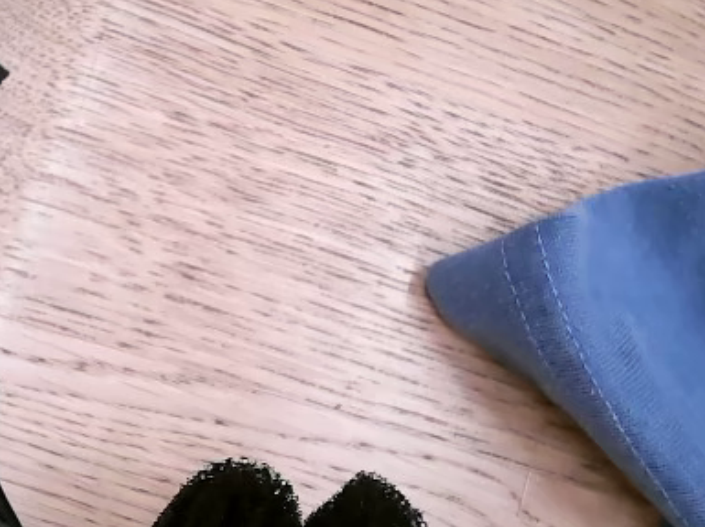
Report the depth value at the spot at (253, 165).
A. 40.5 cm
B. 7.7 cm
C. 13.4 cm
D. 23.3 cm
C
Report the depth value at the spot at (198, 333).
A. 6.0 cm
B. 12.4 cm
B
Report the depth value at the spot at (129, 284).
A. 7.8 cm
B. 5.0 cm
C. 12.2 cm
C
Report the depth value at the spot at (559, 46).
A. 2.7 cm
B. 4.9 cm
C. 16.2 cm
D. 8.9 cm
C
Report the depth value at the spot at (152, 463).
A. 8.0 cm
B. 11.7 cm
B
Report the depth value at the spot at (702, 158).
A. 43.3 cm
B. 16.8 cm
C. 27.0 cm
B
